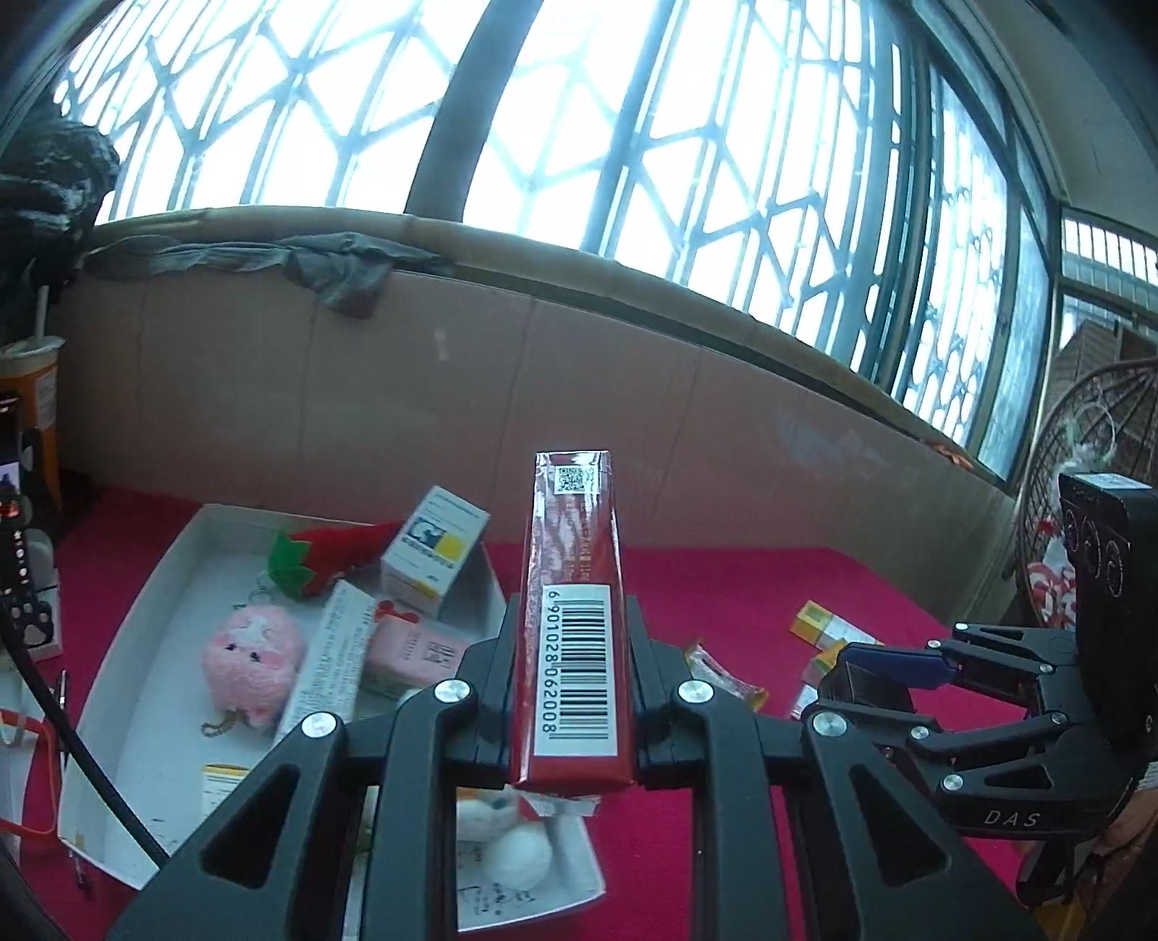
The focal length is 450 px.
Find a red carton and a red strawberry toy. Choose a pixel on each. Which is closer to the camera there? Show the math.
Red carton: at (575, 615), depth ≈ 8.3 cm
Red strawberry toy: at (326, 554), depth ≈ 28.8 cm
Depths: 8.3 < 28.8
Closer: red carton
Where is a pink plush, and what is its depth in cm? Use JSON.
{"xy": [250, 662], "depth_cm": 17.7}
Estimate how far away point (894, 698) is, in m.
0.14
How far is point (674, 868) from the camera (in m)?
0.17
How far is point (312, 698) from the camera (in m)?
0.16
